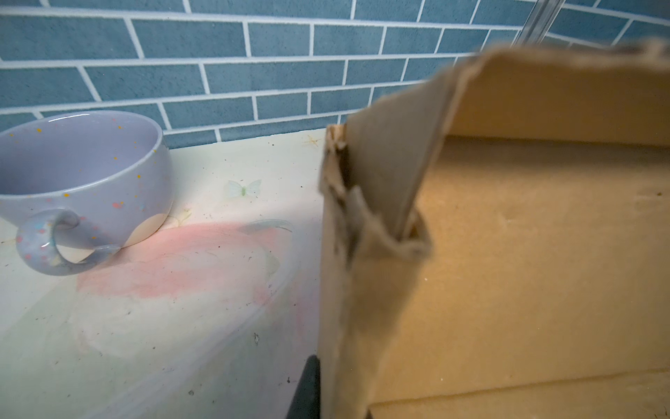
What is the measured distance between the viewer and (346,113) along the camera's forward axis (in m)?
0.45

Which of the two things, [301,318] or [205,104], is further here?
[205,104]

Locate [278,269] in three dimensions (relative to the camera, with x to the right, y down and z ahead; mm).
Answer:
(-43, 35, 216)

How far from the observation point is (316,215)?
266 millimetres

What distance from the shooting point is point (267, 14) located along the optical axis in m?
0.30

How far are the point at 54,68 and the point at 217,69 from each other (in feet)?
0.55

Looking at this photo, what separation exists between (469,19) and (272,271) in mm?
546

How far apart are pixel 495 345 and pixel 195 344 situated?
0.606ft

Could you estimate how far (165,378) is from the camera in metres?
0.15

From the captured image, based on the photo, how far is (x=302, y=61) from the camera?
35.8cm

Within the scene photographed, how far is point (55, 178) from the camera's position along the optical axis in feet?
0.69

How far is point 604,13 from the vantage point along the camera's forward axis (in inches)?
16.54

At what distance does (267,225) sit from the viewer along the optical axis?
0.820 feet

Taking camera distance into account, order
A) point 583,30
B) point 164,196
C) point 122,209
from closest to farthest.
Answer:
1. point 122,209
2. point 164,196
3. point 583,30

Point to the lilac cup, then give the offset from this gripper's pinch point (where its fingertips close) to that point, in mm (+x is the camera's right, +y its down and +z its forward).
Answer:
(83, 174), offset (-234, -101, 134)

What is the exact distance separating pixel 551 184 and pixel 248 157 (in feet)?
1.05

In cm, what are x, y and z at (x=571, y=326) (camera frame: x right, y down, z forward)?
(11.6, 4.3, 11.1)

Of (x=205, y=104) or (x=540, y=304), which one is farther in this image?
(x=205, y=104)
